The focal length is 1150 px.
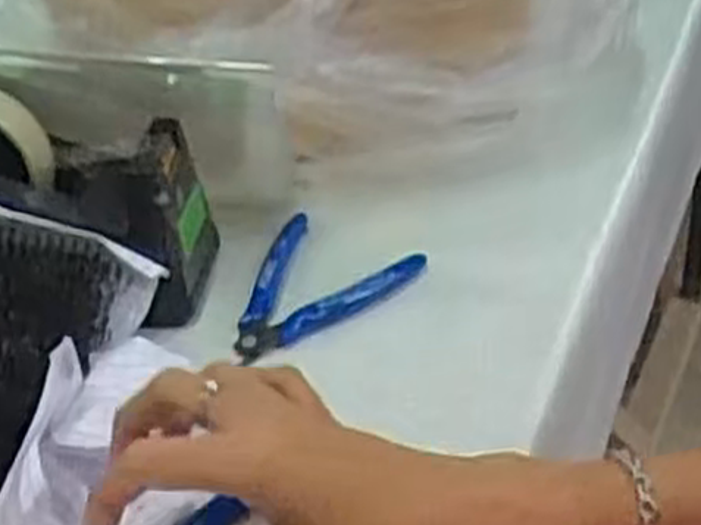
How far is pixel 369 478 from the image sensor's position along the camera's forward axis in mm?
384

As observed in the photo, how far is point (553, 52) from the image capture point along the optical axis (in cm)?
63.8

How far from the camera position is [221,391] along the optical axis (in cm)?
41.8

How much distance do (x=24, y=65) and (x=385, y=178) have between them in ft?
0.698

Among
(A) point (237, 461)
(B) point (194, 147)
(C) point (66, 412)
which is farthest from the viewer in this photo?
(B) point (194, 147)

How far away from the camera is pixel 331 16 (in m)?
0.590

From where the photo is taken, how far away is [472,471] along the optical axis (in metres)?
0.396

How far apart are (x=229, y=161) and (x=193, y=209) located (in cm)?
4.6

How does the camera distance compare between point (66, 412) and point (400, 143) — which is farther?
point (400, 143)

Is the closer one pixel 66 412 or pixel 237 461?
pixel 237 461

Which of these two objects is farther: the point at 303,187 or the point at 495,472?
the point at 303,187

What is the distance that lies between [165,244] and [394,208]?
14.3cm

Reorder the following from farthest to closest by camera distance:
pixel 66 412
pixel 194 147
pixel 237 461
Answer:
pixel 194 147 → pixel 66 412 → pixel 237 461

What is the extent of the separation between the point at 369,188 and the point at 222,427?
28.2cm

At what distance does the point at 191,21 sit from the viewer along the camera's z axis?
0.590 metres

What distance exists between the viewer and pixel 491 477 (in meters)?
0.395

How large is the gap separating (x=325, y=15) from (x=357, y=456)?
273 mm

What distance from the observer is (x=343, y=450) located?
0.396 m

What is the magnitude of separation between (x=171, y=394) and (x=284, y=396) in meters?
0.042

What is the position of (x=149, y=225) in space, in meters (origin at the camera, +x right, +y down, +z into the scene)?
(-0.099, -0.018, 0.561)

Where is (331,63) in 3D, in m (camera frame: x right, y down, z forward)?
(-0.010, -0.104, 0.610)

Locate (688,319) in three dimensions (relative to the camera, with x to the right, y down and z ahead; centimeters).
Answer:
(43.8, 7.5, 150.6)

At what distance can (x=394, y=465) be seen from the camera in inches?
15.63
